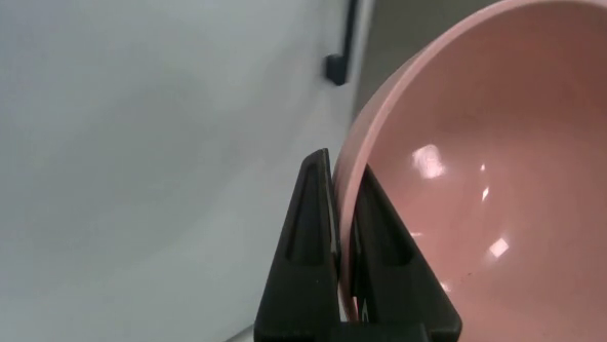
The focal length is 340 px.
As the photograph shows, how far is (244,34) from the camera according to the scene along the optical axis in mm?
247

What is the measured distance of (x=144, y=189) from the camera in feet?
0.933

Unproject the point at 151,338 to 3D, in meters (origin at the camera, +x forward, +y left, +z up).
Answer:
(0.460, 0.208, -0.228)

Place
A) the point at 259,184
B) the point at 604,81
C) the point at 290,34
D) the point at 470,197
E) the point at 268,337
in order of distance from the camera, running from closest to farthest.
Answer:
the point at 268,337
the point at 604,81
the point at 470,197
the point at 290,34
the point at 259,184

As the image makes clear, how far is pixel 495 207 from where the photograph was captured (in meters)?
0.160

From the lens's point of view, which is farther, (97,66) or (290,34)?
(290,34)

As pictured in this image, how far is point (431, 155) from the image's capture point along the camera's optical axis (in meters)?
0.153

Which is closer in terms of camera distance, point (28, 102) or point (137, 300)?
point (28, 102)

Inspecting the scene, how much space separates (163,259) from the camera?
362 mm

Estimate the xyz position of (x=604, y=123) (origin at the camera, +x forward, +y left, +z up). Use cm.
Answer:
(13.7, -12.3, 1.9)

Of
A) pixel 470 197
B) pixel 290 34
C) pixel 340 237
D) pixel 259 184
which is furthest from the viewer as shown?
pixel 259 184

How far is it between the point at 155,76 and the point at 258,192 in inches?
7.31

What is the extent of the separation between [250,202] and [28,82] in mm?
234

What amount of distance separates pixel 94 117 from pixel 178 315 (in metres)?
0.336

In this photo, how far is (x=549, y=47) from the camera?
0.120 meters

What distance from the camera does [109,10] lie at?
0.190m

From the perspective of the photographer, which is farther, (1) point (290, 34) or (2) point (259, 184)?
(2) point (259, 184)

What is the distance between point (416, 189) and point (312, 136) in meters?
0.230

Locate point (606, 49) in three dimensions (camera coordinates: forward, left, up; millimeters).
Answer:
(116, -104, 42)

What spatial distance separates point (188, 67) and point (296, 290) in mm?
209

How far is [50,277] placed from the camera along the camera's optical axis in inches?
11.32

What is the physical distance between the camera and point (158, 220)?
1.045ft

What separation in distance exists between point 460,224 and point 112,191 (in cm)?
24.9
